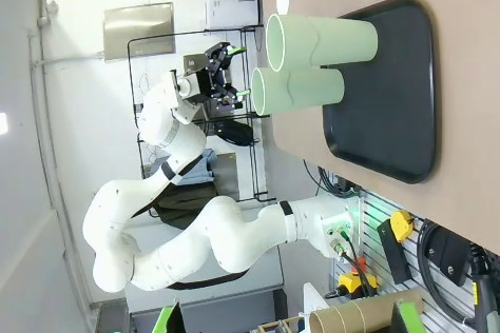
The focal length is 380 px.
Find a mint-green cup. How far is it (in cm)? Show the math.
Location: (295, 89)
Edge pixels: (251, 91), (344, 91)
Span in the image = 344 - 251 = 93 px
Physical span ≈ 17.2 cm
Depth = focal length · physical span / span in the image = 380 · 17.2 / 93 = 70.3 cm
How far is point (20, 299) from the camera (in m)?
2.604
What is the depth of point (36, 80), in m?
3.447
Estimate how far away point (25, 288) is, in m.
2.765
